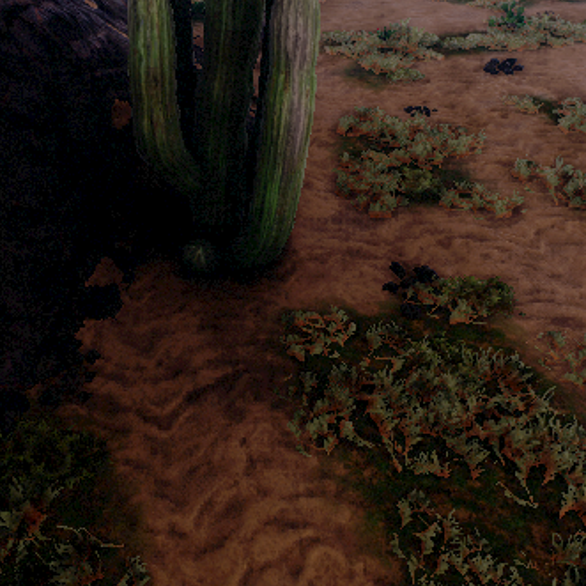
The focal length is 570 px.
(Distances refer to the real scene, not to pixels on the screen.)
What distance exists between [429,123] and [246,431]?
21.4 ft

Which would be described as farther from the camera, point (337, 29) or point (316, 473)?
point (337, 29)

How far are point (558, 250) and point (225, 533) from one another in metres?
4.75

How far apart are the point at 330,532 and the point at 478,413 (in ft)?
5.32

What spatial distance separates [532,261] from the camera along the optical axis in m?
6.33

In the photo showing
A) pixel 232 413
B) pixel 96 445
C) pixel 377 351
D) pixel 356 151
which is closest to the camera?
pixel 96 445

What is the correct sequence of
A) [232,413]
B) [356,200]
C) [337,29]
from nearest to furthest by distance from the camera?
[232,413]
[356,200]
[337,29]

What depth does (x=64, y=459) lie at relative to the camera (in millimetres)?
3625

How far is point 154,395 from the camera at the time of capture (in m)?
4.26

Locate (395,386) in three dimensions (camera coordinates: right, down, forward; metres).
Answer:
(0.72, 0.70, 4.56)

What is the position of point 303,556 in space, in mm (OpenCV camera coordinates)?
(26, 1546, 3505)

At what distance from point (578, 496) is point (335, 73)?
8440mm

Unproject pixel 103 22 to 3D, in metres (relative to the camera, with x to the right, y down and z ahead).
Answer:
(-2.66, -3.80, 7.39)

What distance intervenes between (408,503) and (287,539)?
830mm

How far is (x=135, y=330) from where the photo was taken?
473 centimetres

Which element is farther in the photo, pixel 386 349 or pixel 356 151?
pixel 356 151

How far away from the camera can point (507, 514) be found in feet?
13.3

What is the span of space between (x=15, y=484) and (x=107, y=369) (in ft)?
3.85

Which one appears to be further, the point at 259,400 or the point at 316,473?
the point at 259,400

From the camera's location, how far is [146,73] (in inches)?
157

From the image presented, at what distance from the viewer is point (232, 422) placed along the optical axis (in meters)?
4.15

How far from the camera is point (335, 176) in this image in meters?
7.43

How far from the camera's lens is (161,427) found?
406 cm
